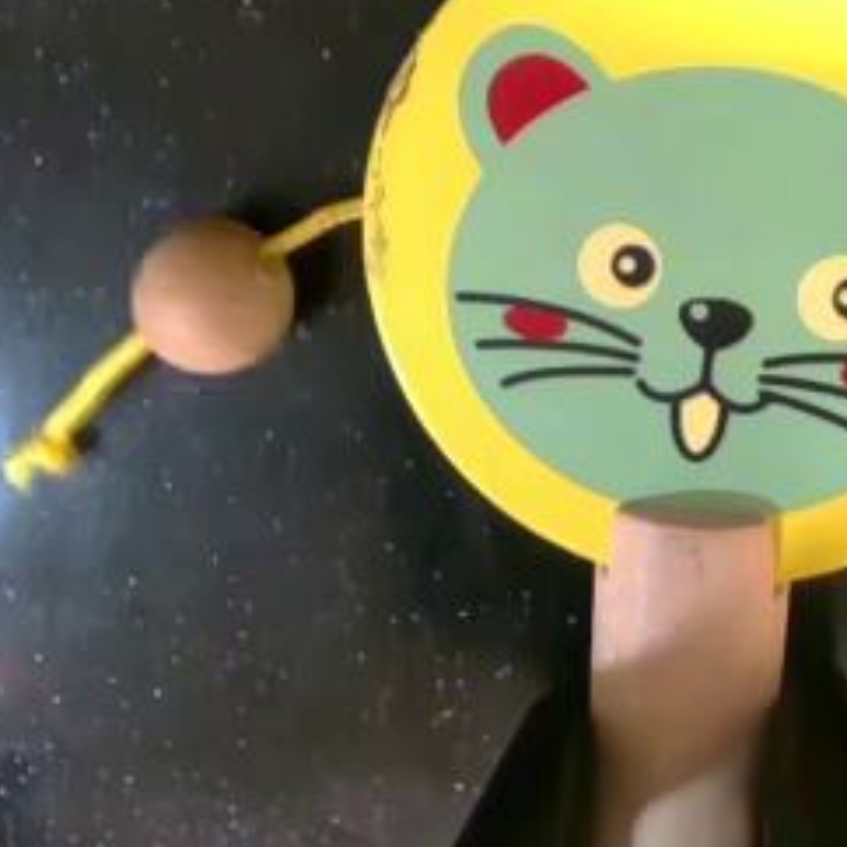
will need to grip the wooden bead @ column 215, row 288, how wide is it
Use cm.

Approx. 1.2 centimeters.

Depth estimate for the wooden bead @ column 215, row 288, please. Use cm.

Approx. 9.0 centimeters.

